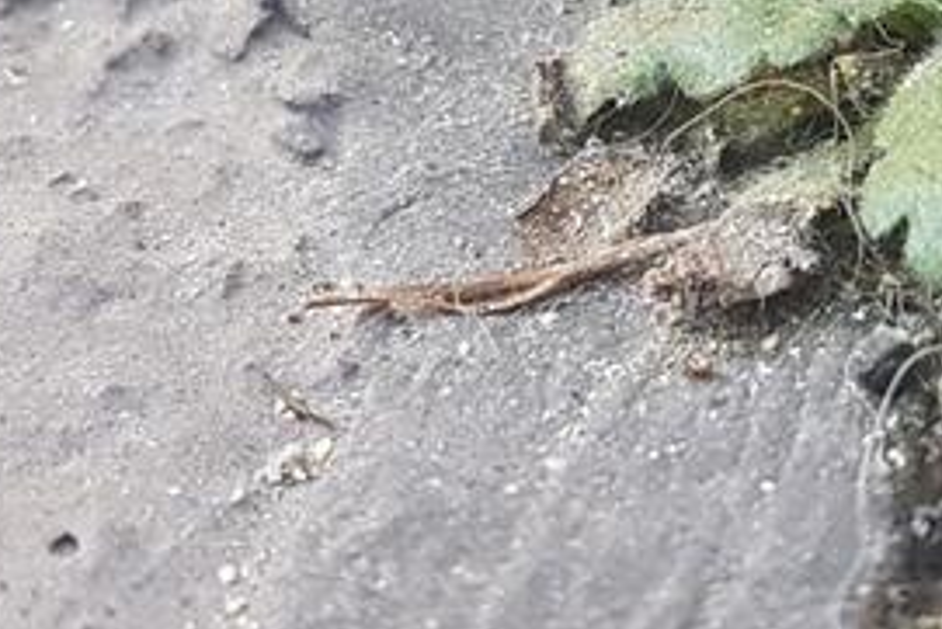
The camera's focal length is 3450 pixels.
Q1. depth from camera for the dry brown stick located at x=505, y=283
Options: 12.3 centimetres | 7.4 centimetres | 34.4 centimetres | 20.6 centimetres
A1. 20.6 centimetres

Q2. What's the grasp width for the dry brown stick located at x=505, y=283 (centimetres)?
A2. 0.2 centimetres

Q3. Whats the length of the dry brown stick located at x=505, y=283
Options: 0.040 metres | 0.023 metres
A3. 0.023 metres

